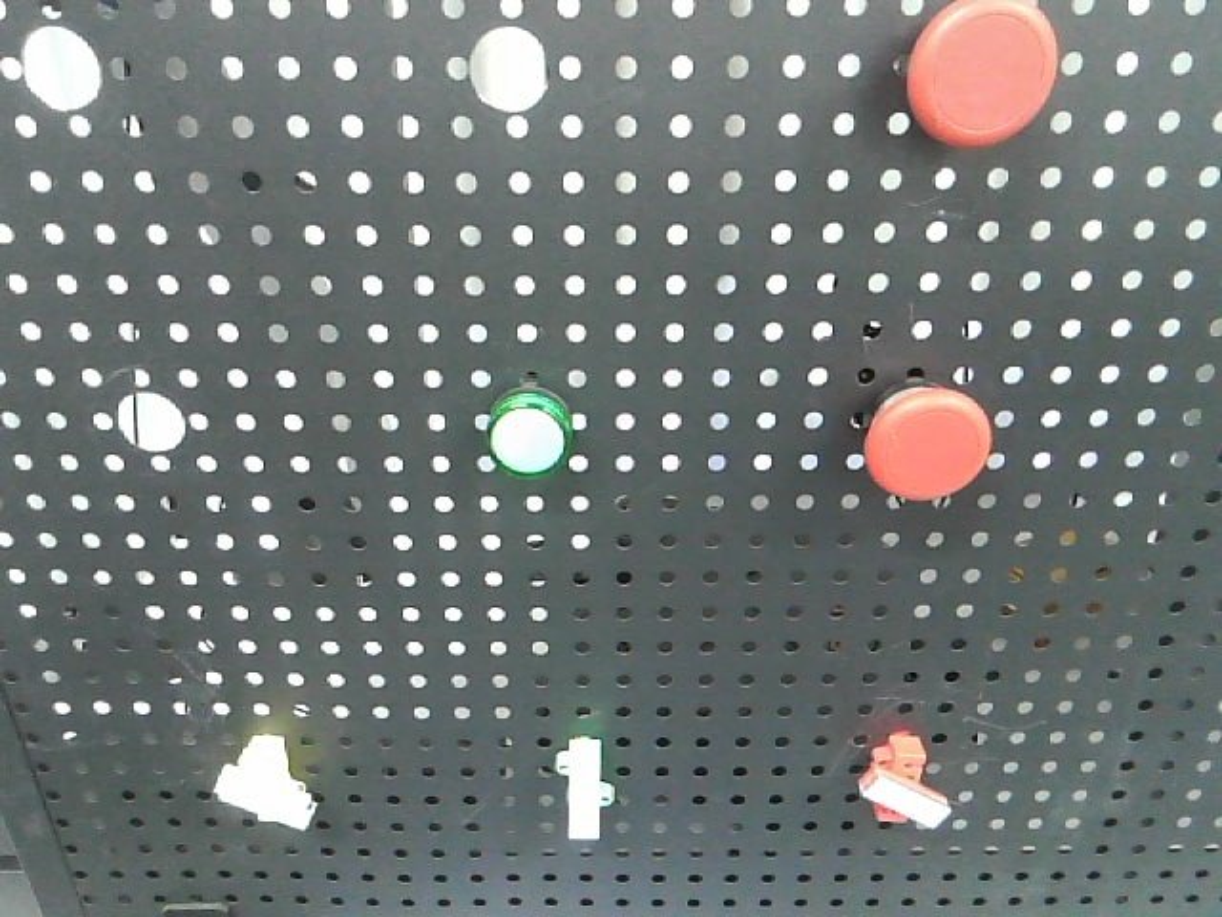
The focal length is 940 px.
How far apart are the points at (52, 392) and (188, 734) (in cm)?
15.1
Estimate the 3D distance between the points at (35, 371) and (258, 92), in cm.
12.3
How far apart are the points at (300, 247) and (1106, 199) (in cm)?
24.6
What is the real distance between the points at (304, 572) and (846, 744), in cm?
22.3
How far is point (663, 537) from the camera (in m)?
0.335
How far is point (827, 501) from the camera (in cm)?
32.8
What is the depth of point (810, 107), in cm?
27.2
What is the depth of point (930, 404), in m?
0.289
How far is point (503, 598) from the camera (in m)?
0.346
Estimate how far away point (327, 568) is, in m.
0.340
